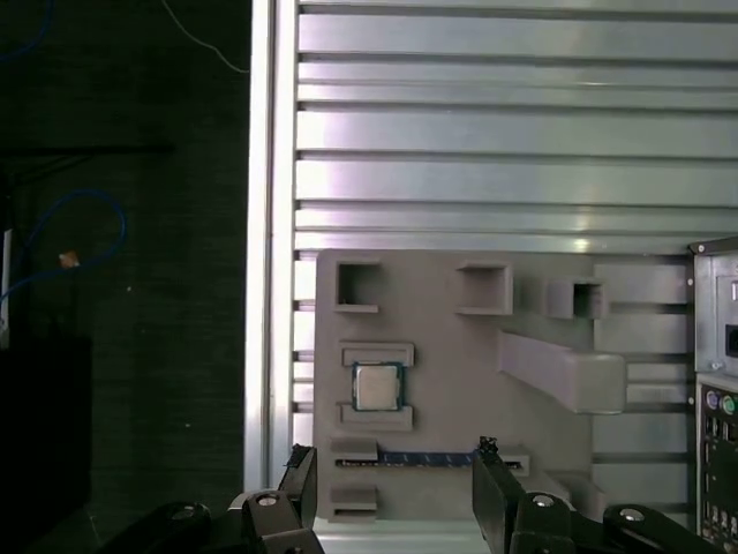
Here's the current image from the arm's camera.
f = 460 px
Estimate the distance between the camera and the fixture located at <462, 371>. 354 millimeters
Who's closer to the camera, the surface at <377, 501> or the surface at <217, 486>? the surface at <377, 501>
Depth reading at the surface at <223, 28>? 1223 millimeters
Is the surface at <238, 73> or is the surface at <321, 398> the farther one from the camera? the surface at <238, 73>
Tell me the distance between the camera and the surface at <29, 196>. 1198 millimeters
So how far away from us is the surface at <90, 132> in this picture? 1210 millimeters
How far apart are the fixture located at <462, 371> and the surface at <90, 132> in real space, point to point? 1276 millimeters
